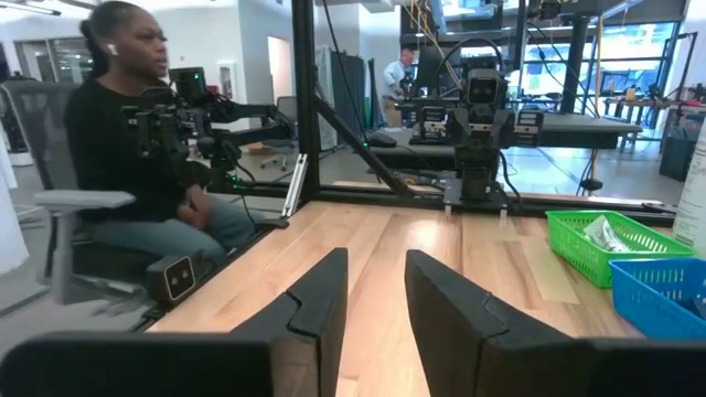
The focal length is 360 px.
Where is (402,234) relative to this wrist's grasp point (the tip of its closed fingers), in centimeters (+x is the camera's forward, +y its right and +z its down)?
(51.8, 8.0, 4.0)

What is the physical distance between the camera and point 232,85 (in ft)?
15.569

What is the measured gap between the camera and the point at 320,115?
2.595 ft

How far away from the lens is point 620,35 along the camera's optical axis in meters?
3.777

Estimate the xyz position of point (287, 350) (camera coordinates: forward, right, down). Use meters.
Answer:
(0.042, -0.007, 0.018)

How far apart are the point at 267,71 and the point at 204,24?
3.094ft

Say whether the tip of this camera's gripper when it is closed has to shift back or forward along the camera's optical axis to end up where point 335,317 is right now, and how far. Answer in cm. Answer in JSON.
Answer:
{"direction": "back", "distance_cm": 3.4}

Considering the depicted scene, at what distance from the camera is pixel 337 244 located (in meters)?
0.589

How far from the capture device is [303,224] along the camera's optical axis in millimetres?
678

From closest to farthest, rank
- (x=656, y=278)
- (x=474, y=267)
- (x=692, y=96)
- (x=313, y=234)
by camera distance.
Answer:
1. (x=656, y=278)
2. (x=474, y=267)
3. (x=313, y=234)
4. (x=692, y=96)

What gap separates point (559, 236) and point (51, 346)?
0.605 m

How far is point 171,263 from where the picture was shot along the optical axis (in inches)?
16.53

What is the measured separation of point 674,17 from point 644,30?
0.786 feet

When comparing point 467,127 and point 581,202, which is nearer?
point 467,127

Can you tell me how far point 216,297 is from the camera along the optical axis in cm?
44.2

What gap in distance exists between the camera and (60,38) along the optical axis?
4416mm

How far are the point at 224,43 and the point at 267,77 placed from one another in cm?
69.2

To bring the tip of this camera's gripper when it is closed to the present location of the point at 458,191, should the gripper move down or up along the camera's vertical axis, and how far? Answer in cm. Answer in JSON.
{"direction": "up", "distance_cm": 3.9}

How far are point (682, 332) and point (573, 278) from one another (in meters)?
0.157

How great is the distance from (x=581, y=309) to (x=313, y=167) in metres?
0.555

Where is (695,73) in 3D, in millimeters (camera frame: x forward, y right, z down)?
(3520, 3419, -1260)

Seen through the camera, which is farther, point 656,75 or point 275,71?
point 275,71

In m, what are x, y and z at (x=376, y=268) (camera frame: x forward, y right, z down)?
(0.509, 0.038, 0.096)

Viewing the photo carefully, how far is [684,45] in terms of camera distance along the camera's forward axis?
357.9cm

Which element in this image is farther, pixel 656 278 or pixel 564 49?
pixel 564 49

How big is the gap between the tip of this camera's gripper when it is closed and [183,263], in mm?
393

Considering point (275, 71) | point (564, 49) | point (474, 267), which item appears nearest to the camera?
point (474, 267)
